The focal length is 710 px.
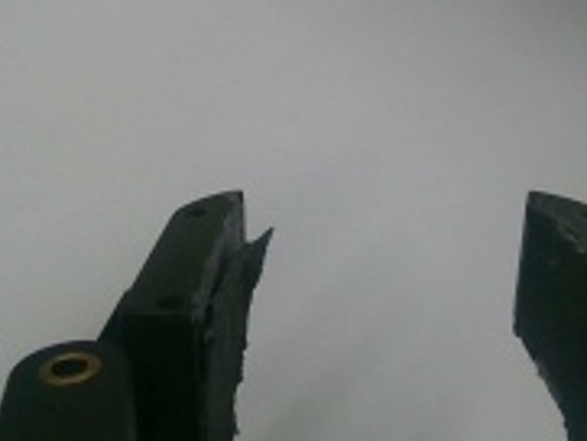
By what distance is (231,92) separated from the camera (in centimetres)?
24.5

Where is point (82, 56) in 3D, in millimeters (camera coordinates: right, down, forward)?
(-73, -57, 245)

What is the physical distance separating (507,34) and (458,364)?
0.15 meters

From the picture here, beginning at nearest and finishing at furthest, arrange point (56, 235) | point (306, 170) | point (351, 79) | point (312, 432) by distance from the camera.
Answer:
point (312, 432) < point (56, 235) < point (306, 170) < point (351, 79)

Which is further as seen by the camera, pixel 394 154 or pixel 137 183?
pixel 394 154

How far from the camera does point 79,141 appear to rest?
0.22 m

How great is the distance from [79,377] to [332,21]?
0.23 m

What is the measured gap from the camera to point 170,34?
258 millimetres

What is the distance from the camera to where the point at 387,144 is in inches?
9.51

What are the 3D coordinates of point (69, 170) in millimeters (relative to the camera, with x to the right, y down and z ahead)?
(-68, -15, 217)

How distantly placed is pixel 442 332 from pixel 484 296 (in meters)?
0.02

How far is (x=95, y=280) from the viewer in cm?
19.7

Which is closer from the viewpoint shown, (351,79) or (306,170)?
(306,170)

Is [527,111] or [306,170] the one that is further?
[527,111]

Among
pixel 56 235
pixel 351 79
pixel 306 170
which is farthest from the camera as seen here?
pixel 351 79

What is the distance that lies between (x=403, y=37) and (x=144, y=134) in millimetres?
112

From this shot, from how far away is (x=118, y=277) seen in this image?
198 mm

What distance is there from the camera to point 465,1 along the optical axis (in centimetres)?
29.6

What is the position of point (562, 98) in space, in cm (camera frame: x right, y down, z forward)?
(10.5, -4.8, 26.9)

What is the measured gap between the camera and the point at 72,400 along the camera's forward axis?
67 millimetres

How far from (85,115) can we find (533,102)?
6.42 inches

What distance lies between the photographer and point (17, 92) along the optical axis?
232 millimetres

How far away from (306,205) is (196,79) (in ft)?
0.21
